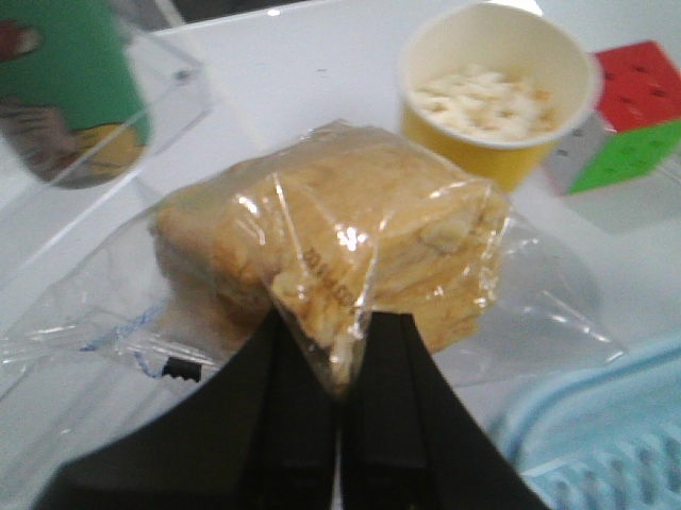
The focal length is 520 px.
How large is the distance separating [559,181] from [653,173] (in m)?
0.10

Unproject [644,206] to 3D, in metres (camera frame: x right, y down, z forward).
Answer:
(0.278, -0.023, 0.483)

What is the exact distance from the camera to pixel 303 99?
0.55m

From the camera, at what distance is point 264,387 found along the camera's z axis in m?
0.08

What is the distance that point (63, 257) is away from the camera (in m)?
0.46

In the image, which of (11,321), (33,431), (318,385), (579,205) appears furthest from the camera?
(579,205)

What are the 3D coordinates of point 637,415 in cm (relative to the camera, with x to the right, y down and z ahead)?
(21.9, 13.7, 38.9)

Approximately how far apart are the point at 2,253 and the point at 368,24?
44.4 centimetres

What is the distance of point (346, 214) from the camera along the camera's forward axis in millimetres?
113

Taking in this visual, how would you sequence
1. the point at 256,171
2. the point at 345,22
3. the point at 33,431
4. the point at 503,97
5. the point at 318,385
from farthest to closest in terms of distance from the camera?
the point at 345,22 > the point at 33,431 > the point at 503,97 > the point at 256,171 > the point at 318,385

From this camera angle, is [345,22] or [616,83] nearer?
[616,83]

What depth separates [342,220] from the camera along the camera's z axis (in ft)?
0.37

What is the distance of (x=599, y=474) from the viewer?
37.1cm

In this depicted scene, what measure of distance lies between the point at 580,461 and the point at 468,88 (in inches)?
10.83

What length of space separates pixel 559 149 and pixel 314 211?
41.2cm

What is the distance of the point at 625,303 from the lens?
43.6 cm

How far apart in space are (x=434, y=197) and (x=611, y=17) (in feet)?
2.01

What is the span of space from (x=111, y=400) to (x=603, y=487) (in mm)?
360

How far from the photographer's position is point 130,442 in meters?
0.07

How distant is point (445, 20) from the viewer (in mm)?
353

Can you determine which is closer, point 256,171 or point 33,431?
point 256,171

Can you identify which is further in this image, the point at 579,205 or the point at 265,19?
the point at 265,19

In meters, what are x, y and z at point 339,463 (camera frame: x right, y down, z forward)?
(0.000, 0.037, 0.085)
